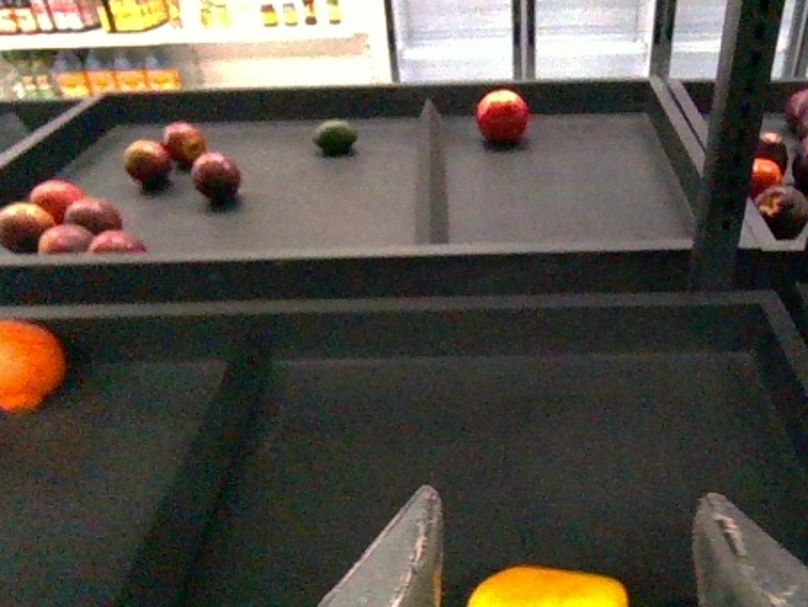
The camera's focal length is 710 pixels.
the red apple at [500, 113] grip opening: 0.10 m
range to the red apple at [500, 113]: 1.39 m
